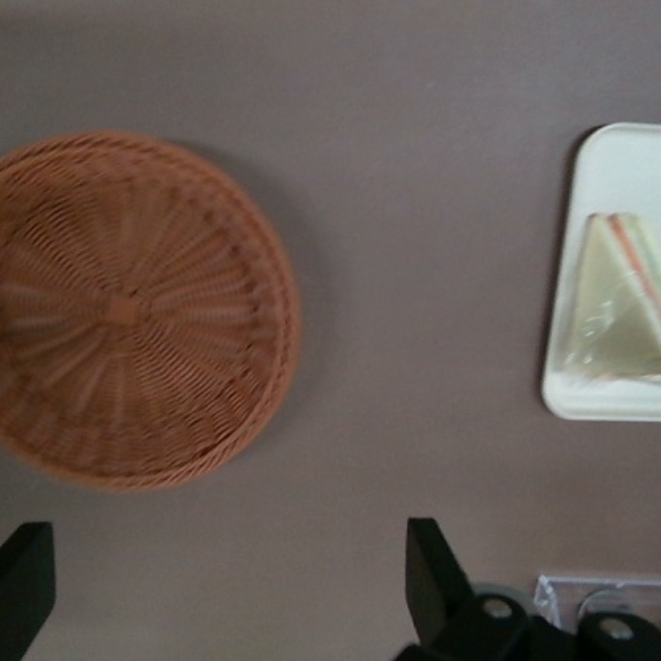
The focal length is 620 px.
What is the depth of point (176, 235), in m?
0.505
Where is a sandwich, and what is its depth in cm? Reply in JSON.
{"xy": [631, 332], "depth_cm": 54.6}
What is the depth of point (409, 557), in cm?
14.3
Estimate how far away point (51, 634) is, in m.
0.608
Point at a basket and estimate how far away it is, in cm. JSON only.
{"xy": [113, 295], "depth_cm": 51.8}
